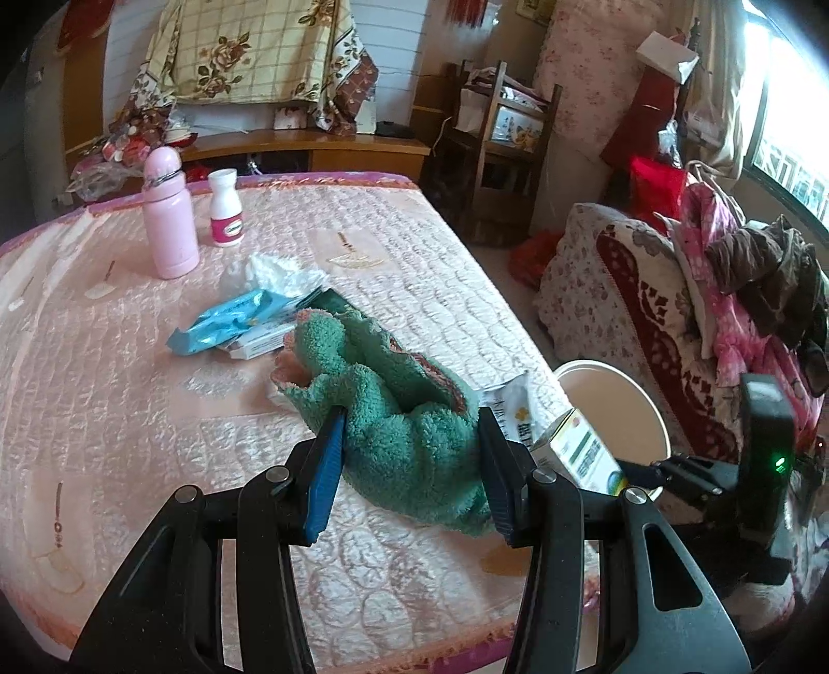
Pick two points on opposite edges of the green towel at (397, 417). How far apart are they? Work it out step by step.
True size ≈ 5.7 cm
Endpoints: (352, 487), (435, 360)
Size in the image = √((435 - 352)² + (487 - 360)²) = 152 px
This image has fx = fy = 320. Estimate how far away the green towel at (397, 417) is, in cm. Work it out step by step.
Depth = focal length × true size / size in the image = 320 × 5.7 / 152 = 12.0 cm
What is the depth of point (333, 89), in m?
1.084
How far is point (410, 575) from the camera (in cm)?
16.7
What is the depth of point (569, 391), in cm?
51.2
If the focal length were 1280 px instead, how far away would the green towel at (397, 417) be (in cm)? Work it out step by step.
Depth = focal length × true size / size in the image = 1280 × 5.7 / 152 = 48.0 cm
